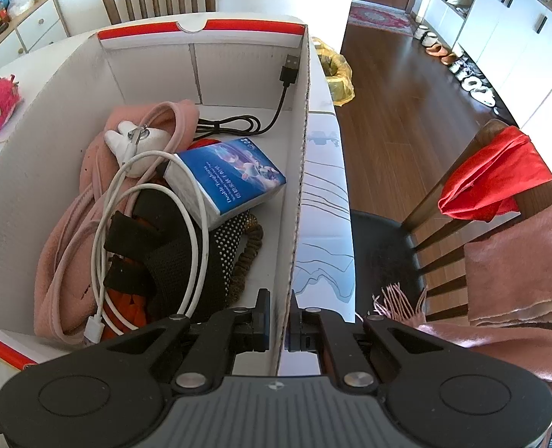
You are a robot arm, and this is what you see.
Find the real distance, not the image one, between the red cloth seen at x=495, y=171 and the blue tissue pack seen at x=232, y=179. (Unit: millimetres) Roughly is fine. Don't use digits. Answer: Three hundred seventy-one millimetres.
Distance, the spot at pixel x=470, y=322 to the small white toy seen at x=125, y=141? (Unit: millimetres) Roughly is fine. Don't use digits. Answer: Five hundred twenty-five millimetres.
How far away from the viewer does the spot at pixel x=194, y=161 sit? (Unit: millimetres) Roughly is fine. Don't use digits. Answer: One hundred seventy-five millimetres.
need distance the yellow bag seen at x=335, y=76 to the pink cloth seen at x=68, y=221
(Unit: millimetres) Roughly is fine. Don't use digits. Answer: One thousand one hundred eighty millimetres.
From this vantage point, how far off is the spot at pixel x=137, y=265? (Unit: millimetres) Roughly is fine. Don't use digits. Answer: One hundred sixty-six millimetres.
For this photo, is the red cloth seen at x=495, y=171 or the pink cloth seen at x=68, y=221 closer to the camera? Answer: The pink cloth.
